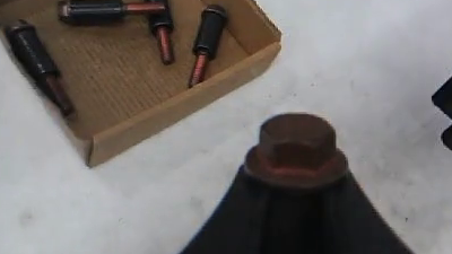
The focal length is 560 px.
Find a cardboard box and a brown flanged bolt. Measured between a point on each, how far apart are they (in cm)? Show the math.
Cardboard box: pixel (127, 96), depth ≈ 39.1 cm
Brown flanged bolt: pixel (297, 157), depth ≈ 10.6 cm
Gap across the image ≈ 11.2 cm
Depth gap = 39.1 - 10.6 = 28.5 cm
Distance = √(gap across the image² + depth gap²) = √(11.2² + 28.5²) = 30.6 cm
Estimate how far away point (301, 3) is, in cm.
49.4
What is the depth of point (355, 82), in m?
0.460
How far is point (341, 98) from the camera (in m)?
0.446
